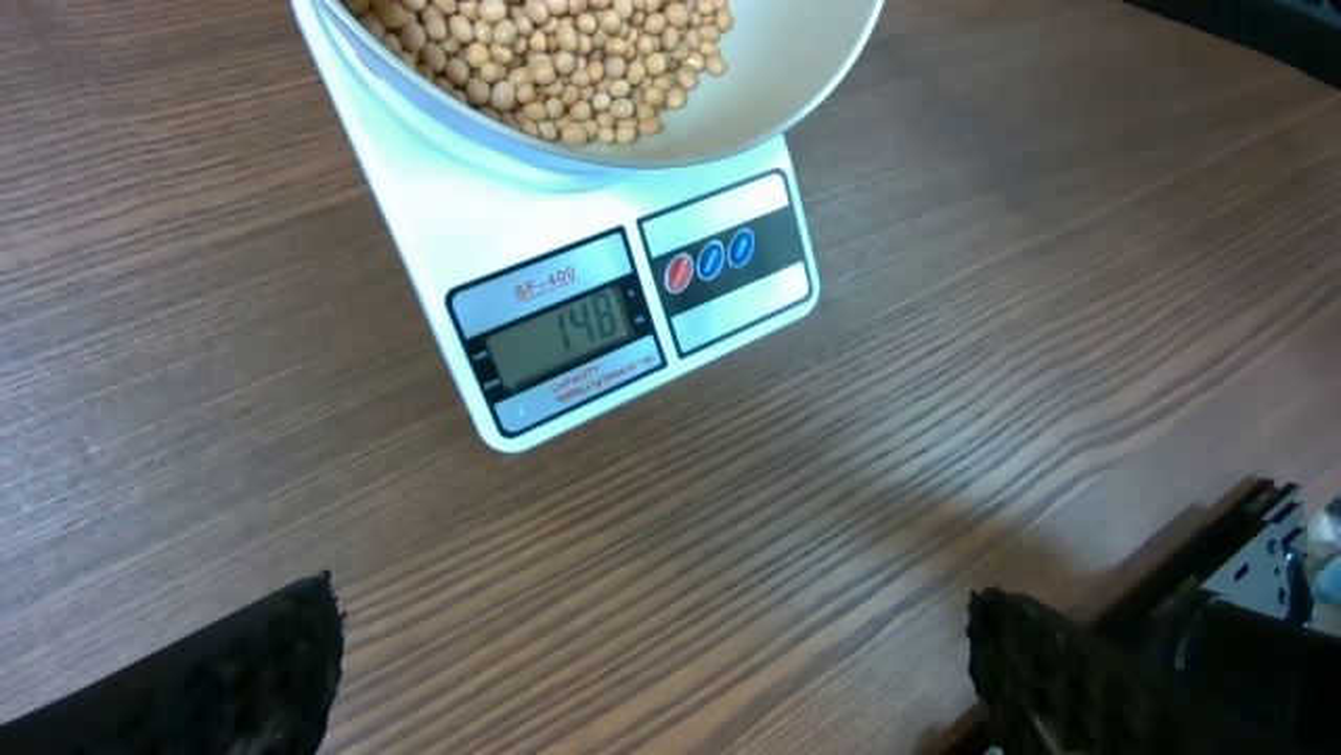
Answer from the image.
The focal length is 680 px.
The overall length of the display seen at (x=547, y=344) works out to 2.0 in.
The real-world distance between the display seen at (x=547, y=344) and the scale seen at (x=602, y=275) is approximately 1.2 in.
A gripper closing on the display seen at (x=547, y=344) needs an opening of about 0.8 in.
